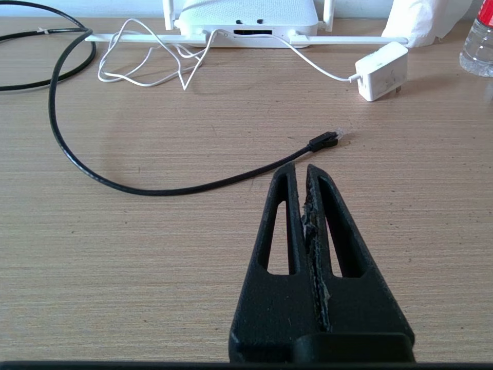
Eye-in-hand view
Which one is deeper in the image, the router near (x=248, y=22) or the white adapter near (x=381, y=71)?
router
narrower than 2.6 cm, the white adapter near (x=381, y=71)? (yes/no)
No.
